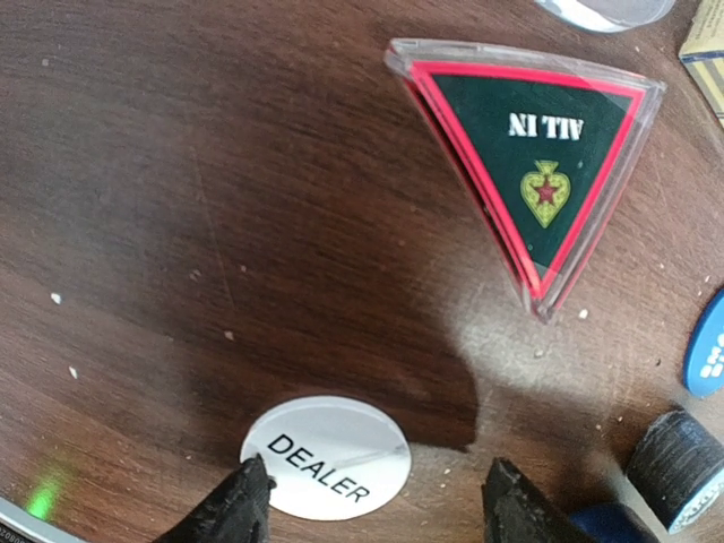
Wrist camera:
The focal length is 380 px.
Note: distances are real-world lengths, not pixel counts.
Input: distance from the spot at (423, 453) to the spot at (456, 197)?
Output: 7.2 centimeters.
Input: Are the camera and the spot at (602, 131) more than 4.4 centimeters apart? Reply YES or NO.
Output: YES.
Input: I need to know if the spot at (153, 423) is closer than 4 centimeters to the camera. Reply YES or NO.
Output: NO.
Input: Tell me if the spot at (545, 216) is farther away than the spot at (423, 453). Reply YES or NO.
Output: NO.
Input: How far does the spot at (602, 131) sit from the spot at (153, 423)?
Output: 14.0 centimeters.
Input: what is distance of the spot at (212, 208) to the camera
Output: 7.5 centimeters.
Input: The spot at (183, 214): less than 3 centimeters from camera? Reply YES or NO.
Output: NO.
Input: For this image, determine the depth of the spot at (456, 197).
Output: 8.0 centimeters.
